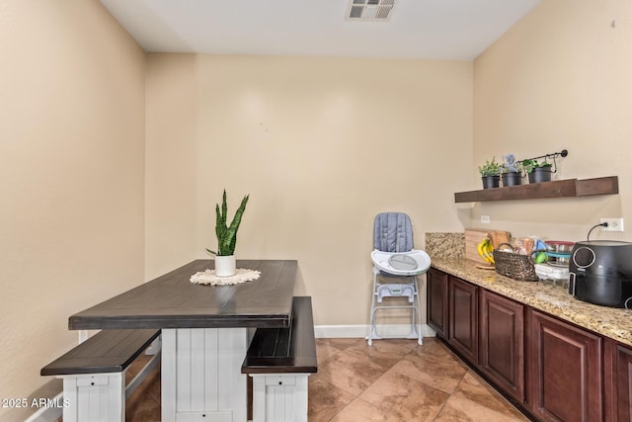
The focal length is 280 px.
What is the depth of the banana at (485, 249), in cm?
258.4
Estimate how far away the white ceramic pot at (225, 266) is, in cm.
199.8
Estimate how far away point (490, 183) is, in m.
2.62
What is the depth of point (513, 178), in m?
2.38
